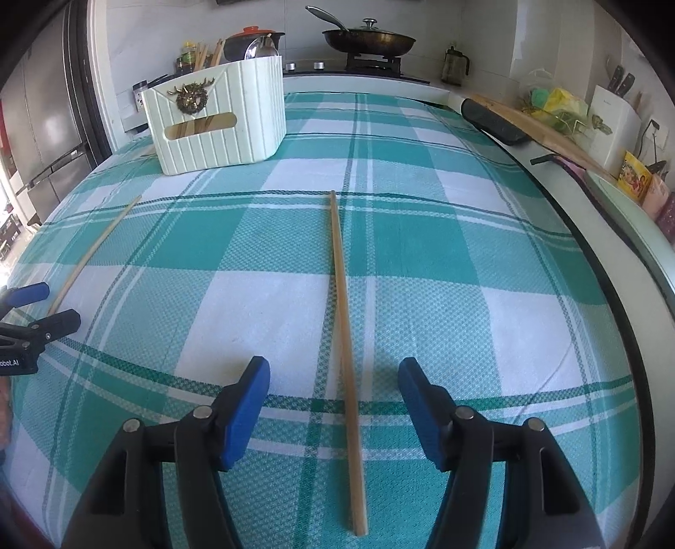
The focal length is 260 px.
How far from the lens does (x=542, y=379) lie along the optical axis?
4.41 inches

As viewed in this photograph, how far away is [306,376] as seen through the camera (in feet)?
0.399

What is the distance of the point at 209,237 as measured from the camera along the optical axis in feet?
0.602

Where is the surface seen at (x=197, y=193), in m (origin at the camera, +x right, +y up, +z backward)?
(-0.140, 0.102, -0.228)

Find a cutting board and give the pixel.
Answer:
(531,123)

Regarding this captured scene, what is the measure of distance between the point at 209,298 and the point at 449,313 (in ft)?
0.479

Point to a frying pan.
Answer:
(367,40)

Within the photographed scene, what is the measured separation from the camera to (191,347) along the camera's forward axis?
128mm

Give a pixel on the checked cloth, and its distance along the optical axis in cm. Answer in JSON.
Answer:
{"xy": [422, 236], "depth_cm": 18.4}

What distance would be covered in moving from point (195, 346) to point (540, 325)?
21.9 cm

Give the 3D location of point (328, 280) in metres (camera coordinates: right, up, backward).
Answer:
(-0.002, 0.007, -0.158)

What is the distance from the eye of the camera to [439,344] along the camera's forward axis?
0.131 meters

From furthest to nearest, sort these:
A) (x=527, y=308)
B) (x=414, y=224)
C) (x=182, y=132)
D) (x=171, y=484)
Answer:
(x=182, y=132) → (x=414, y=224) → (x=527, y=308) → (x=171, y=484)

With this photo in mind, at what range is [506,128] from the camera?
293mm

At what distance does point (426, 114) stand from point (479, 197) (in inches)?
14.37

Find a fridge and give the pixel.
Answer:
(46, 113)

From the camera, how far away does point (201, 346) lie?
12.9 cm

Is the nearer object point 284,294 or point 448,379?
point 448,379

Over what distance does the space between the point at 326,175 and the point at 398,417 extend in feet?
0.725

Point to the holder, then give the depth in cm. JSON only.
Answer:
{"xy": [220, 131], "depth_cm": 22.4}

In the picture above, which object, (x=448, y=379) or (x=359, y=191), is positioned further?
(x=359, y=191)

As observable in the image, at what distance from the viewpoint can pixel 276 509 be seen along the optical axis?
3.19 inches
